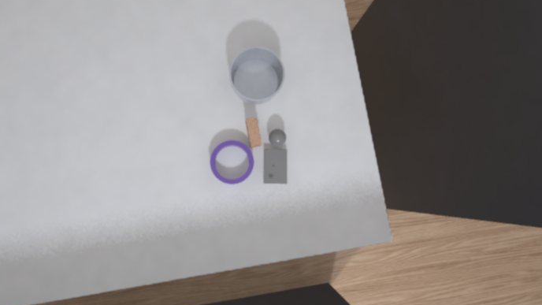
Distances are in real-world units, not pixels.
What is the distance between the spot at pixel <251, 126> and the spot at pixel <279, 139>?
6.7 centimetres
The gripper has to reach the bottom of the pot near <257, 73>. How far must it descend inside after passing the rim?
5.7 centimetres
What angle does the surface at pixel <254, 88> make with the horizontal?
0 degrees
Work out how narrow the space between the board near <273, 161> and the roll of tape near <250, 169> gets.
2.4 centimetres
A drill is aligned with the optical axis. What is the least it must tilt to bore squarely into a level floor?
8 degrees
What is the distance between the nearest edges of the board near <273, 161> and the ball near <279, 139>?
0.6 centimetres
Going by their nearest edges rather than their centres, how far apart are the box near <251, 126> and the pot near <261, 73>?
3.1 centimetres
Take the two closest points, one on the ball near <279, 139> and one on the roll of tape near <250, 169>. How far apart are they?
4.7 centimetres
